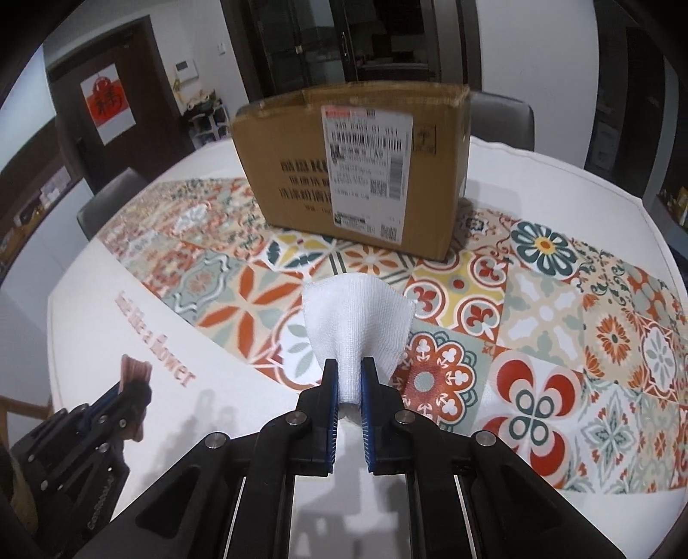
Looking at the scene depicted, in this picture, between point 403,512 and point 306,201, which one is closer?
point 403,512

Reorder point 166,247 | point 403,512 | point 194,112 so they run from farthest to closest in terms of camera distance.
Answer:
point 194,112 → point 166,247 → point 403,512

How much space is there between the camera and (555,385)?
0.153m

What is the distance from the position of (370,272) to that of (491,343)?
0.129 meters

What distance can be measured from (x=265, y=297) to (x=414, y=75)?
133.40 inches

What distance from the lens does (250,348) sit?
22.2 cm

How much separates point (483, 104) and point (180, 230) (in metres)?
0.679

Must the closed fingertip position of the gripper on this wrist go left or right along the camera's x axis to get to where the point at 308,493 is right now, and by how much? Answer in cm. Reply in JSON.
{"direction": "left", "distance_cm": 2.8}

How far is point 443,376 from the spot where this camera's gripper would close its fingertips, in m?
0.088

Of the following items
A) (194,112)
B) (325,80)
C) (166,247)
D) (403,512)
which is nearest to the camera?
(403,512)

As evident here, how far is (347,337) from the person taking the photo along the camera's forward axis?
13.0 cm

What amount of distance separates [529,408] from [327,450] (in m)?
0.167

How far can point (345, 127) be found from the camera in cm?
17.6

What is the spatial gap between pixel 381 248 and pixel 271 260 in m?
0.124

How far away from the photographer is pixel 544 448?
12.7 cm

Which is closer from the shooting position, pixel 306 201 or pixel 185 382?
pixel 185 382

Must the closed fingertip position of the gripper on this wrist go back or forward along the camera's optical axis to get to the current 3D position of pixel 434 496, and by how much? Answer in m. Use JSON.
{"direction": "back", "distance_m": 0.085}

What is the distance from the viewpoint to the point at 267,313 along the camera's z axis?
0.243 meters

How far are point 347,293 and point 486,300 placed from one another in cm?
14.0

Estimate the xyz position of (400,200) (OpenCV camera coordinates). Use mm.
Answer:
(44, -81, 210)

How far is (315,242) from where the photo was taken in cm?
29.6

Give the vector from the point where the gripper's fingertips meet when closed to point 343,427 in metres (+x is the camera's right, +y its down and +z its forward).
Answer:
(-0.004, 0.055, 0.040)

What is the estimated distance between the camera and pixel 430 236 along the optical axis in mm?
224

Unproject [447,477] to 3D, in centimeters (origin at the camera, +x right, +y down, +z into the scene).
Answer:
(2.4, 4.3, 4.9)

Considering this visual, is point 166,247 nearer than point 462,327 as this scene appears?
No

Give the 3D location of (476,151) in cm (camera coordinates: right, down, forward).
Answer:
(24.8, -28.1, 41.4)

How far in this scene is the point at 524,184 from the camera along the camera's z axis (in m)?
0.325
